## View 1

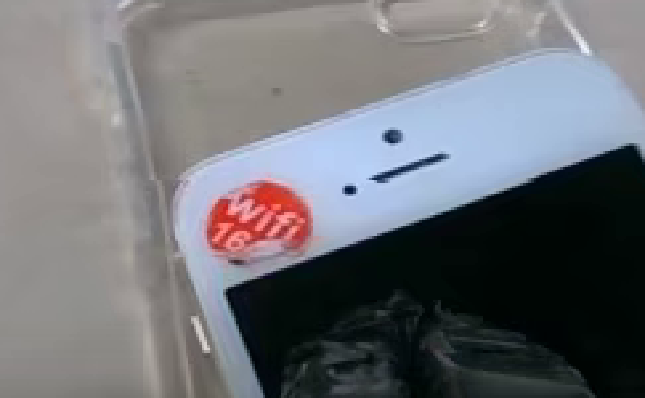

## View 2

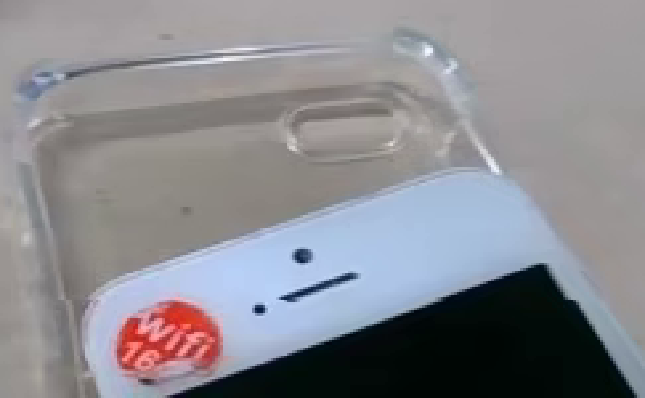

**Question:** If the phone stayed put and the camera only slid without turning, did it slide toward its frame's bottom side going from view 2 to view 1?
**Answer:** yes

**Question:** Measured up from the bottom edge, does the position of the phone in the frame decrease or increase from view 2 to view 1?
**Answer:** increase

